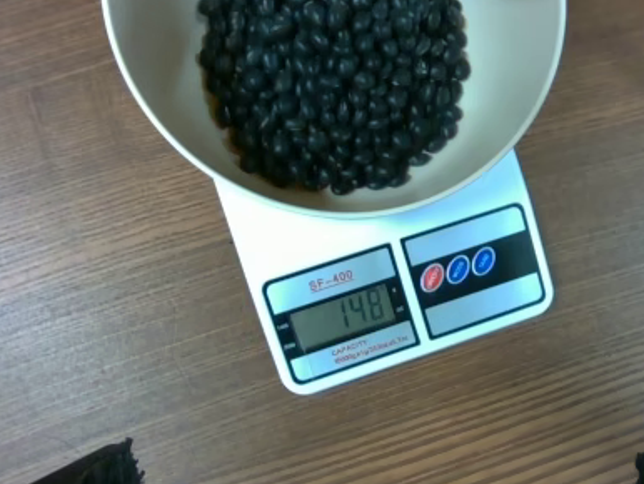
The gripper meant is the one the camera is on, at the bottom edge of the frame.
Should the jaws be shifted right to match up with the glossy bowl at pixel x=526, y=85? Answer yes or no. yes
Should the jaws be shifted right to match up with the scale at pixel x=367, y=361? Answer yes or no. no
From the tips of the fingers, how far forward along the approach axis is the glossy bowl at pixel x=526, y=85? [mm] Answer in a sentence. Depth-wise, along the approach, the glossy bowl at pixel x=526, y=85 lies in front of the fingers by 159 millimetres.
How far is the scale at pixel x=367, y=361 in front of your fingers, counting only the direction they point? [mm] Answer in a sentence. The forward distance from the fingertips along the approach axis to the scale at pixel x=367, y=361 is 166 millimetres.
